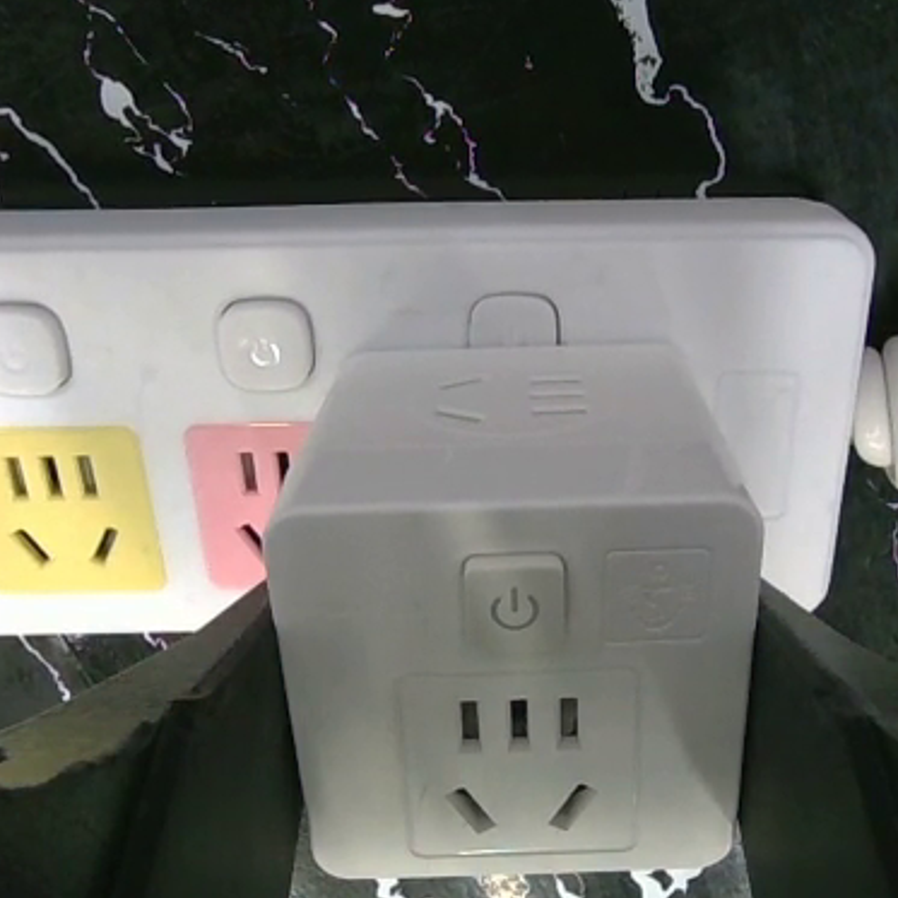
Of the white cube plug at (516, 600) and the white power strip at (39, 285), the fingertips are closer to the white cube plug.
